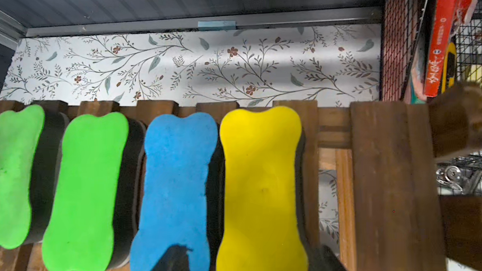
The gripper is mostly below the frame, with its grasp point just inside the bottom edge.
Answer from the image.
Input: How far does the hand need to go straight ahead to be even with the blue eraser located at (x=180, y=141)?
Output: Only counting the approach direction, the blue eraser located at (x=180, y=141) is forward of the fingertip plane by 4.6 centimeters.
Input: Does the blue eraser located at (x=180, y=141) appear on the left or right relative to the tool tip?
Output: Measured against the claw, the blue eraser located at (x=180, y=141) lies left.
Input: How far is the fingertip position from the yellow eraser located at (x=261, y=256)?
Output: The distance from the fingertips to the yellow eraser located at (x=261, y=256) is 1.4 centimeters.
